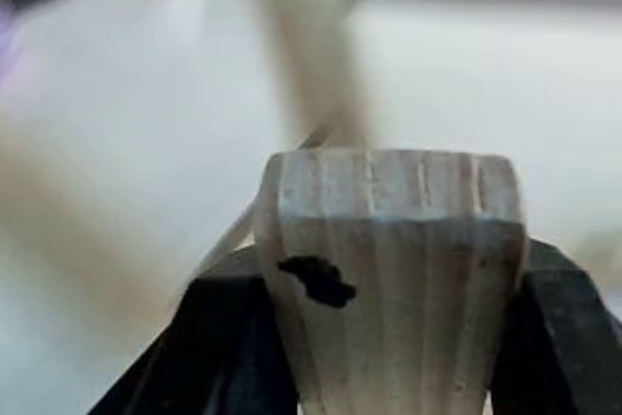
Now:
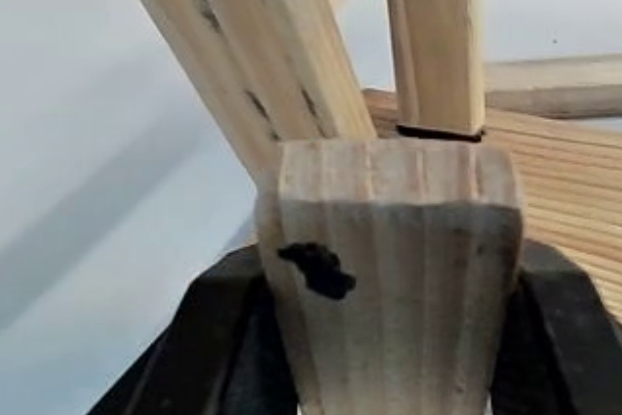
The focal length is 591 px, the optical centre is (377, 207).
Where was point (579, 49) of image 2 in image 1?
hidden
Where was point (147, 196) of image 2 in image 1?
hidden
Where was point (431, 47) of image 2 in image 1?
hidden
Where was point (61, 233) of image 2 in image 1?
out of view
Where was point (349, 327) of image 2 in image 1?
on the gripper
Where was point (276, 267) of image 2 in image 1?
on the gripper
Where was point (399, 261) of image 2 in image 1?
on the gripper
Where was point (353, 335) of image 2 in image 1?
on the gripper
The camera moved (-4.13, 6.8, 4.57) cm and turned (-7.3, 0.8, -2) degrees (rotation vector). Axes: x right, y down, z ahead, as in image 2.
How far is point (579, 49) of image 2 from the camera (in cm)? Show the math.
Same point in image 1: hidden, so can't triangulate
Depth ≈ 34.7 cm
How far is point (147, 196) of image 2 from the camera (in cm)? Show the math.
Same point in image 1: hidden, so can't triangulate
Depth ≈ 27.1 cm
